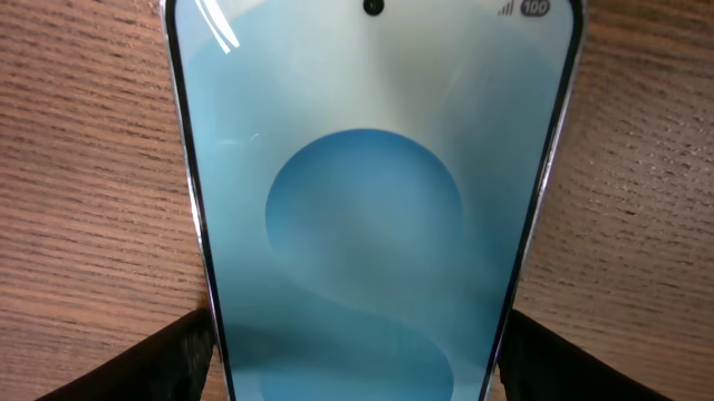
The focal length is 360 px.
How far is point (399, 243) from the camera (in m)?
0.077
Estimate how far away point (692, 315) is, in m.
0.097
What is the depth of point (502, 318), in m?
0.087
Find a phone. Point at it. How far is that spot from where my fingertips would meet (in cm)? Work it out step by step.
Where the fingertips would meet: at (354, 329), depth ~ 9.5 cm
Phone: at (373, 107), depth ~ 6.6 cm
Ahead = object depth - fingertip depth = 6.6 - 9.5 = -2.9 cm
Right of the fingertips ~ 0.4 cm
Down from the fingertips ~ -5.1 cm
Straight-line distance = sqrt(ahead**2 + right**2 + down**2) = sqrt((-2.9)**2 + 0.4**2 + (-5.1)**2) = 5.9 cm
